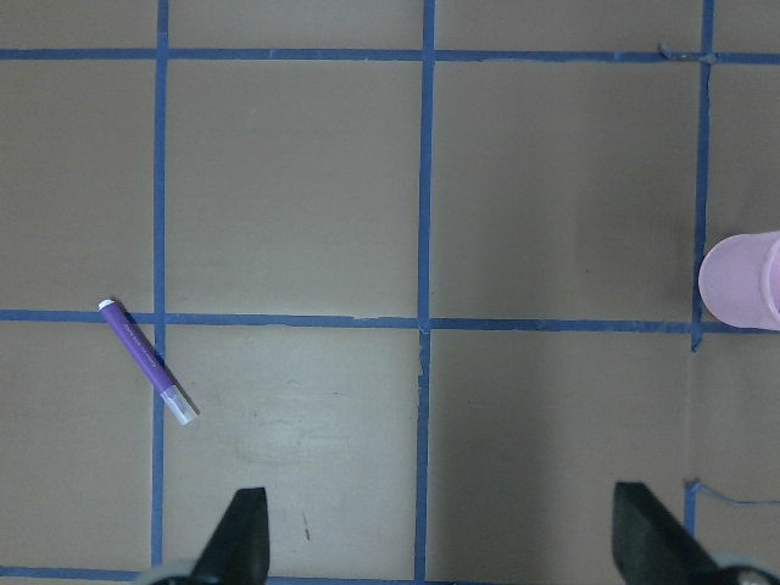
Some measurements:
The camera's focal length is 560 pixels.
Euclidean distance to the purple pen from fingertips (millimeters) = 436
